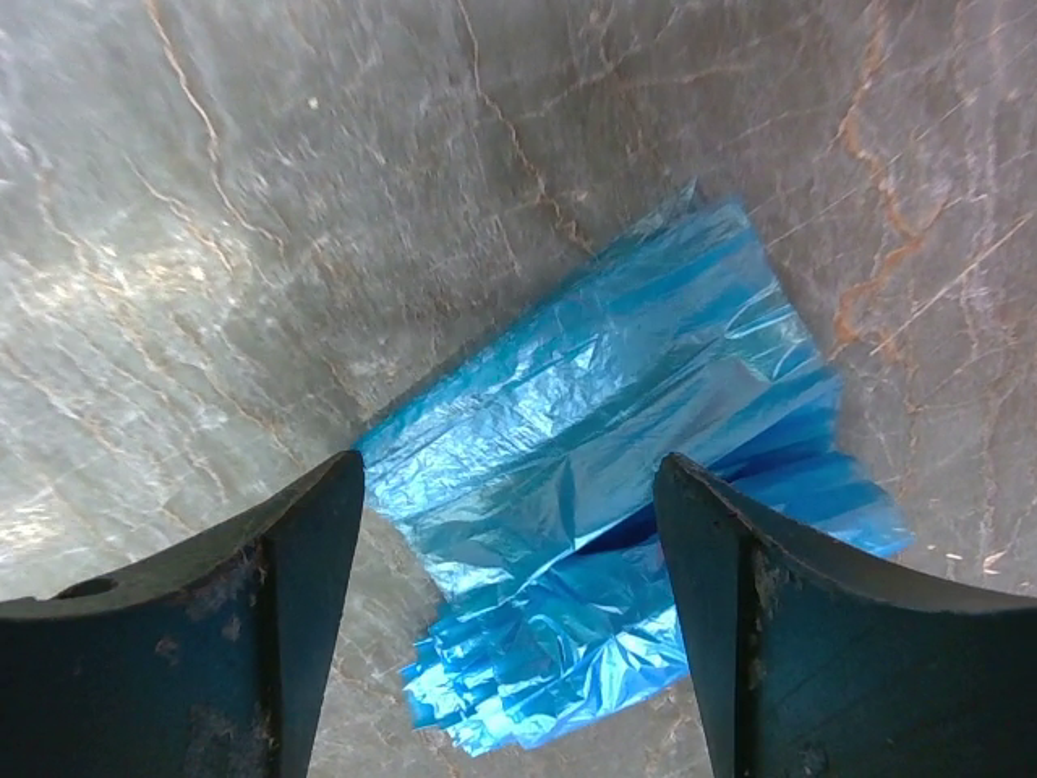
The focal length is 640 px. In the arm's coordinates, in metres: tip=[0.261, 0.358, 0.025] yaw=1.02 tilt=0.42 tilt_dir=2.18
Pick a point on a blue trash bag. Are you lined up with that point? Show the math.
Blue trash bag: pixel (512, 474)
Where the gripper would land: (501, 448)
Error right in the picture ≈ 0.003 m
Error up in the picture ≈ -0.006 m
Picture right, in the arm's axes = (cos(yaw), sin(yaw)) = (cos(1.02), sin(1.02)) = (0.523, 0.852)
Picture up, in the arm's axes = (-sin(yaw), cos(yaw)) = (-0.852, 0.523)
Move = error right × picture right + error up × picture up = 0.003 × (0.523, 0.852) + (-0.006) × (-0.852, 0.523) = (0.007, -0.001) m
New position = tip + move = (0.261, 0.358) + (0.007, -0.001) = (0.268, 0.357) m
Length of the move = √(0.007² + (-0.001)²) = 0.007 m
Lined up (within 0.02 m)? 0.007 < 0.02, so yes
